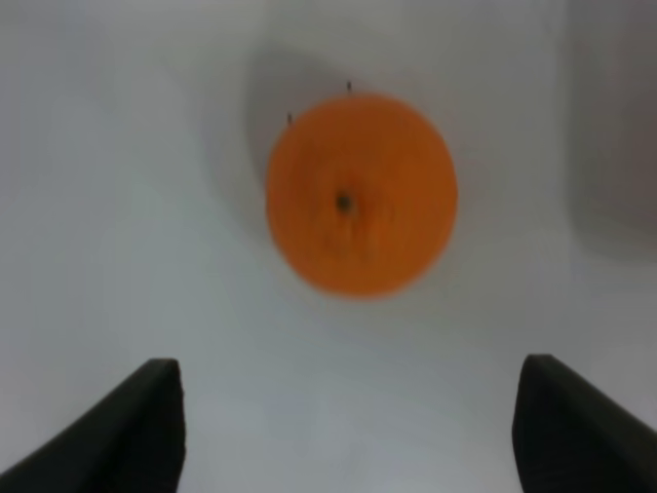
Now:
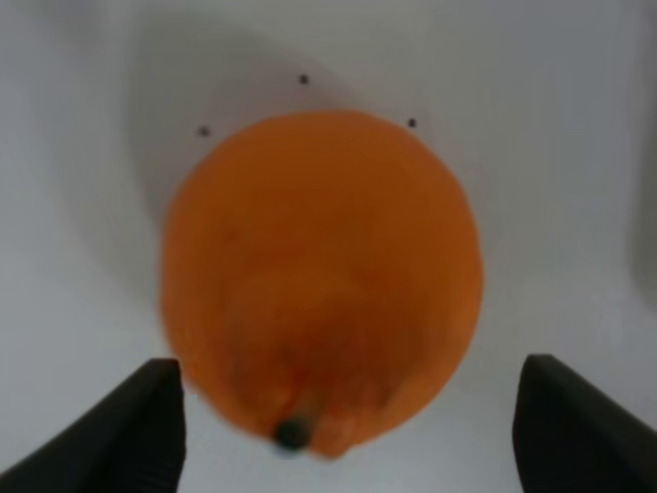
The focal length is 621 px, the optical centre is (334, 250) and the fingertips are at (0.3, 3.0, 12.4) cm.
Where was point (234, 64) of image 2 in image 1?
[308, 74]
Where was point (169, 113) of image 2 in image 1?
[268, 105]
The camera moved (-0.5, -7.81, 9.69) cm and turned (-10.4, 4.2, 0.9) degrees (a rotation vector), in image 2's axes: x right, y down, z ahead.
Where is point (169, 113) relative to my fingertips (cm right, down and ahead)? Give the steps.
Same point in image 1: (268, 105)
Lens distortion: small
With the camera's turn undone = (268, 105) rotated by (10.4, -4.2, -0.9) degrees = (212, -21)
Disparity in y = -21 - 113 = -134 px
Pixels from centre = -21 - 250 = -271 px
Depth = (focal length · move down - pixels from centre · move ahead) / disparity = (621 · (-7.81) - (-271) · 9.69) / (-134) = (-4850.01 - (-2625.99)) / (-134) = -2224.02 / (-134) = 16.6 cm
Right of the camera = (x - centre x) · depth / focal length = (169 - 334) · 16.6 / 621 = -4.4 cm
Down from the camera = (y - centre y) · depth / focal length = (113 - 250) · 16.6 / 621 = -3.7 cm
From the fingertips = (right, down, depth) - fingertips = (-4.4, -3.7, 16.6) - (0.3, 3.0, 12.4) = (-4.7, -6.7, 4.2) cm
If I closed now, would that point be between the fingertips? no
